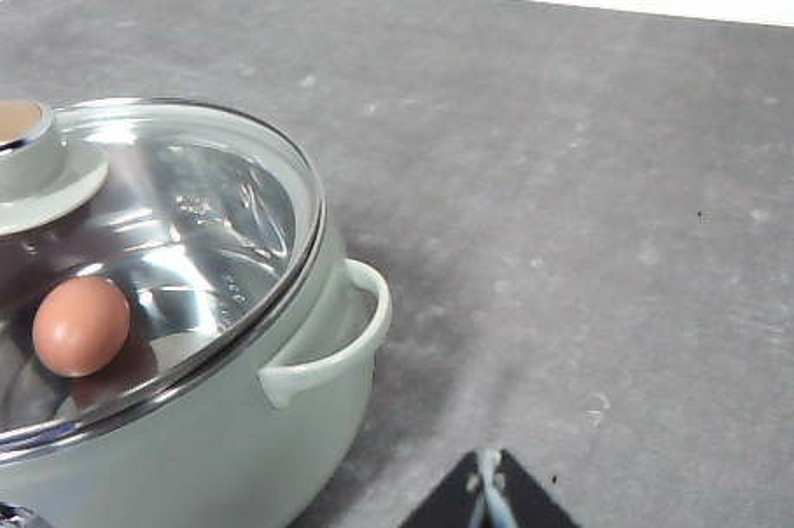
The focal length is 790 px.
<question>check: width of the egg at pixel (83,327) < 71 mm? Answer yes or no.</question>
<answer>Yes.</answer>
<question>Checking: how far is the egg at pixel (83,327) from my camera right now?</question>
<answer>Approximately 38.8 cm.</answer>
